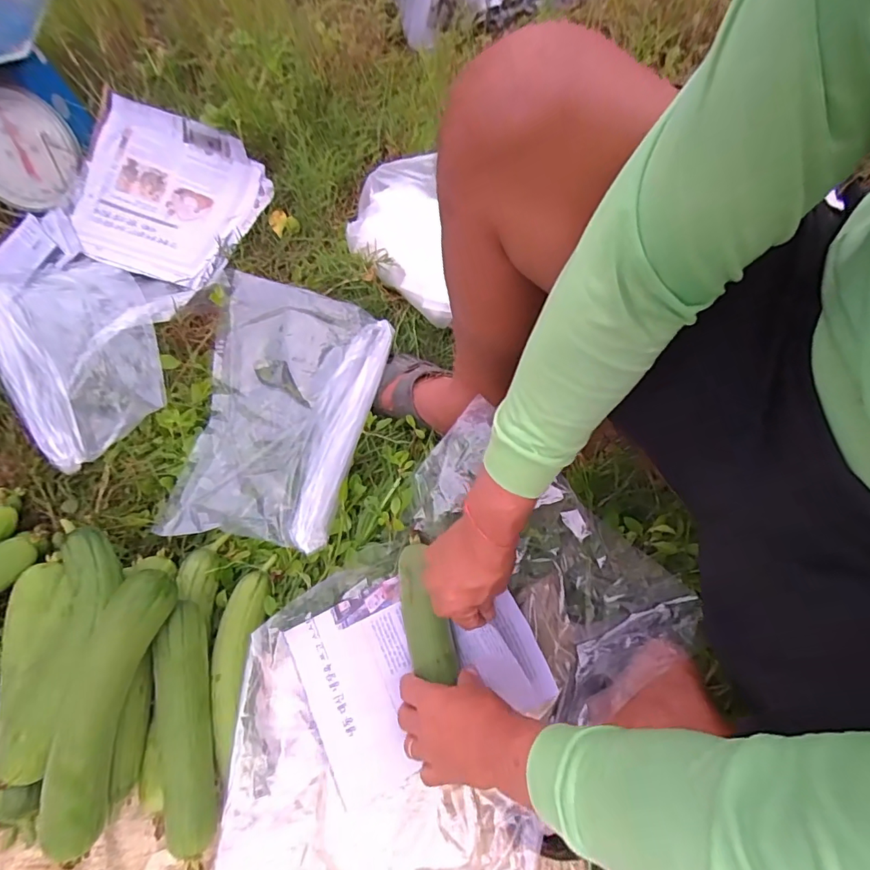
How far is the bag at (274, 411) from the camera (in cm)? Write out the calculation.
Opposite edges: (313, 291), (245, 536)
Actual size ≈ 34.5 cm
Size in pixels = √((313 - 245)² + (536 - 291)²) = 254 px
Focal length ≈ 480 px
Depth = focal length × actual size / size in pixels = 480 × 34.5 / 254 = 65.2 cm
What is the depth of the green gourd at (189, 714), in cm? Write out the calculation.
Opposite edges: (176, 604), (192, 858)
Actual size ≈ 27.2 cm
Size in pixels = √((192 - 176)² + (858 - 604)²) = 255 px
Depth = focal length × actual size / size in pixels = 480 × 27.2 / 255 = 51.2 cm
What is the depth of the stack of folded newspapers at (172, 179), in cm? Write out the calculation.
Opposite edges: (93, 142), (270, 202)
Actual size ≈ 33.7 cm
Size in pixels = √((270 - 93)² + (202 - 142)²) = 187 px
Depth = focal length × actual size / size in pixels = 480 × 33.7 / 187 = 86.5 cm
